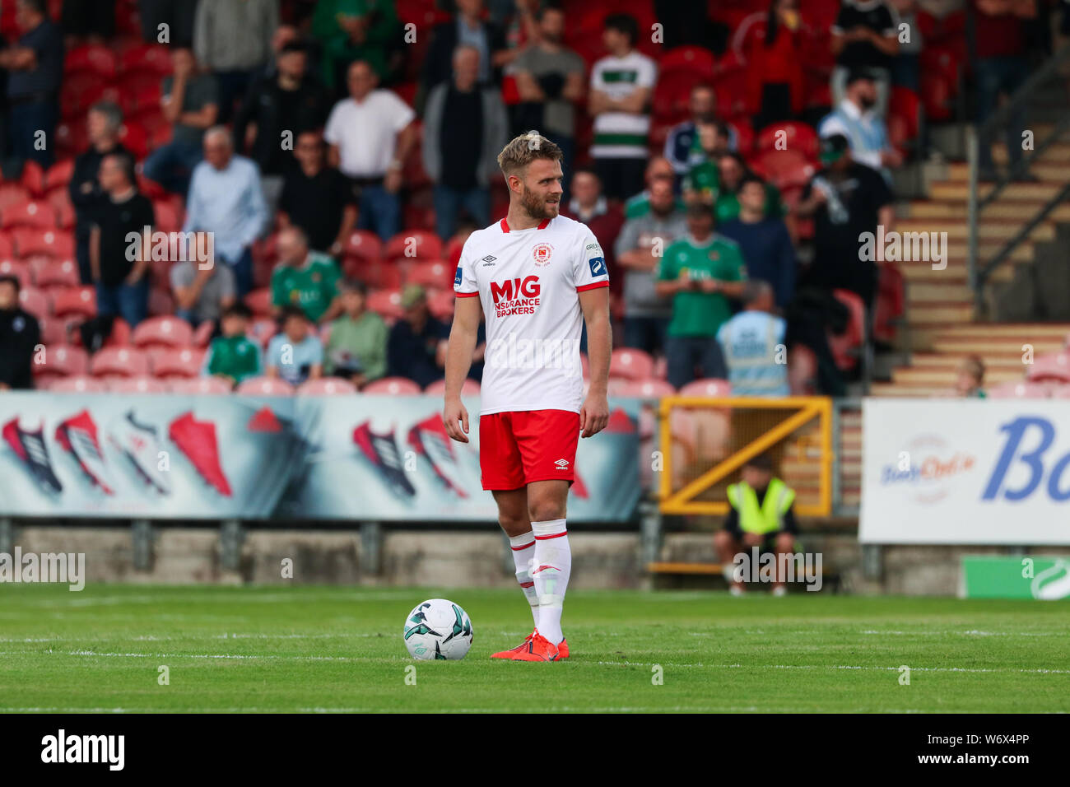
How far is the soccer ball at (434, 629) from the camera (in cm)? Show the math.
Edges: (403, 631), (473, 631)
Physical span ≈ 32.3 cm
Apparent span = 473 - 403 = 70 px
Focal length ≈ 1940 px
Depth = focal length * physical span / apparent span = 1940 * 32.3 / 70 = 895.2 cm
